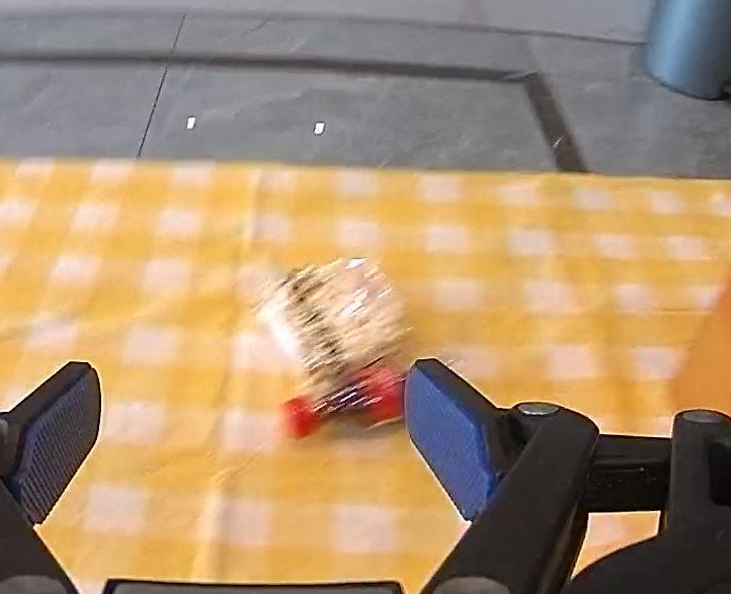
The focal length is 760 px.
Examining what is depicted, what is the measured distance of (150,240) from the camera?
1.606ft

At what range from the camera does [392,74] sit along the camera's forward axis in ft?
4.777

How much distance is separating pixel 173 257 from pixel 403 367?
168mm

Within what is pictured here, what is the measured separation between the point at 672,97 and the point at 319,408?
1.408 m

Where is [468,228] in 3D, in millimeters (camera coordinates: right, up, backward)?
(73, 47, -530)

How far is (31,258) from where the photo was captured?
0.465m

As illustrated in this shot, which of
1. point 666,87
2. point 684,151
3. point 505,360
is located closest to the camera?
point 505,360

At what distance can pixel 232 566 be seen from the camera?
34.3cm

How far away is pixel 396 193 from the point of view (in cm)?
54.9

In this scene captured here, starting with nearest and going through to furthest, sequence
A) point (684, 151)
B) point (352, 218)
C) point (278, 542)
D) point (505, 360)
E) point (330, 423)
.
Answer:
1. point (278, 542)
2. point (330, 423)
3. point (505, 360)
4. point (352, 218)
5. point (684, 151)

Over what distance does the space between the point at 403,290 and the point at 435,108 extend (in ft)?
3.178

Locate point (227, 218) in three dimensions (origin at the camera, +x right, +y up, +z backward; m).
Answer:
(-0.095, 0.054, -0.513)

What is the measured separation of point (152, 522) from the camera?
353 mm

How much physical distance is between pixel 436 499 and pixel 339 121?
40.73 inches

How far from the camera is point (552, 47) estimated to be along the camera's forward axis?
1.614 m

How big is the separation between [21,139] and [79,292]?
0.907 m

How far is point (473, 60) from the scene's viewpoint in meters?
1.526

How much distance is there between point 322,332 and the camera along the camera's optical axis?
42.5cm

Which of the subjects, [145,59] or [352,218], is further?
[145,59]

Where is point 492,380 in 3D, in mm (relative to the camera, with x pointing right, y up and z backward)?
(75, -50, -439)

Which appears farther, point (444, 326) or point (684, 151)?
point (684, 151)

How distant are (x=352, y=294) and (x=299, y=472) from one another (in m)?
0.114

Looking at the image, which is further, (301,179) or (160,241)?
(301,179)
